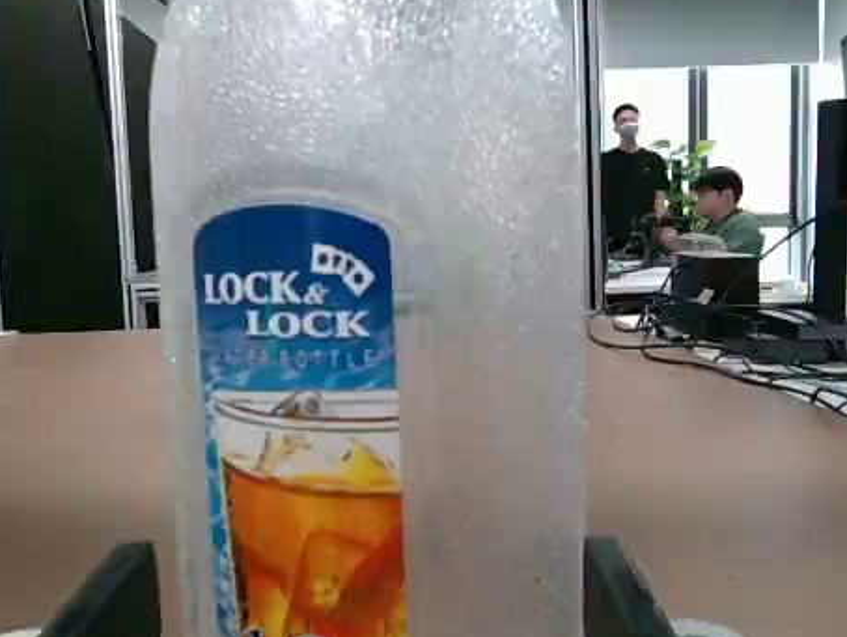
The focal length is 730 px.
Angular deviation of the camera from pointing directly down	83 deg
